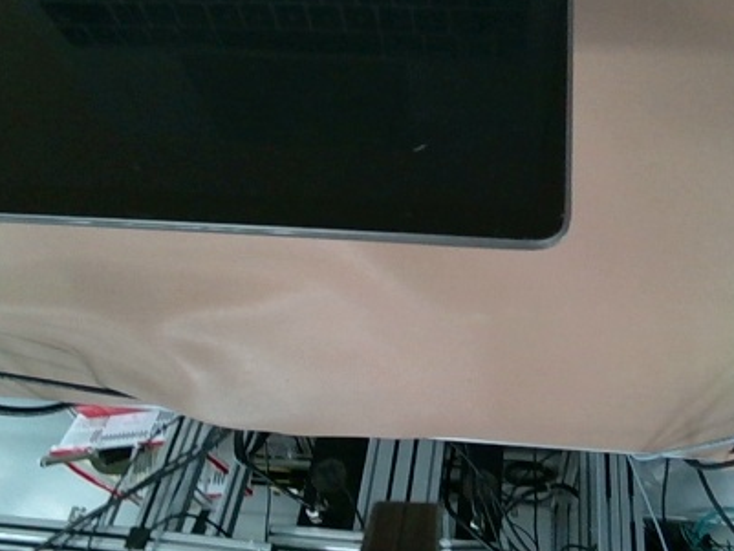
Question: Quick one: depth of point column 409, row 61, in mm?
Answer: Depth: 221 mm.

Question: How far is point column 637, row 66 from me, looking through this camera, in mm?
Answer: 359 mm.

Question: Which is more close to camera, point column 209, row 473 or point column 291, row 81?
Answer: Point column 291, row 81 is nearer the lens.

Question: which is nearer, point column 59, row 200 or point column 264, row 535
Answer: Point column 59, row 200 is in front.

